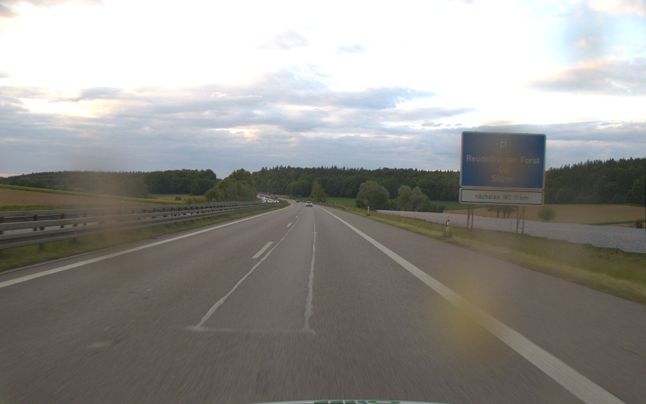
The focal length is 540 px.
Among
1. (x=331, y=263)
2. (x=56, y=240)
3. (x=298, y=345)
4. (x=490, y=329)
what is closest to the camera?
(x=298, y=345)

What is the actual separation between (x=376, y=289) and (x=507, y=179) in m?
18.2

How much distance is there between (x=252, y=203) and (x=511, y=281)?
57479mm

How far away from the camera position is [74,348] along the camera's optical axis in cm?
558

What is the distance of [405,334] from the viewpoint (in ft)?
20.7

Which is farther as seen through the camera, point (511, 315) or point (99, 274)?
point (99, 274)

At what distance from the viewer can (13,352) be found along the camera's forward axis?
215 inches

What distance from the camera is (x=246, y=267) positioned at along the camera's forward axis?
1236cm

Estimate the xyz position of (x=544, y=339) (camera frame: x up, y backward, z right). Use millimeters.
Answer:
(-1533, -6193, 2461)

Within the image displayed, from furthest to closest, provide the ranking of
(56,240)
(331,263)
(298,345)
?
(56,240)
(331,263)
(298,345)

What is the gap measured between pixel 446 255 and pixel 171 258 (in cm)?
758

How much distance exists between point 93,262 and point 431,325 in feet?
30.6

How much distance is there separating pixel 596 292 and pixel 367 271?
4.45 m

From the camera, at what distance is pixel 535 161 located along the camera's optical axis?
25.7 m

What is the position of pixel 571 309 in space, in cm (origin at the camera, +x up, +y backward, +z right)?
(-152, -786, 352)

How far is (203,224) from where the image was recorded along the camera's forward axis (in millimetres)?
32057

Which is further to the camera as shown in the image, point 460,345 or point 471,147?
point 471,147

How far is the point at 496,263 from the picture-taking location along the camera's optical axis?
13.8 meters

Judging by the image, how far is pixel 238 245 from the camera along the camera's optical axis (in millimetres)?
18736

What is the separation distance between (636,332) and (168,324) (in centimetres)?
568

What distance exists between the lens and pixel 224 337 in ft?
19.9

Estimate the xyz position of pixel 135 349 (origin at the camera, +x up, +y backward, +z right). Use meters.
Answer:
(-1.46, -5.53, -1.96)

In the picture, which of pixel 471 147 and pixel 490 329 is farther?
pixel 471 147
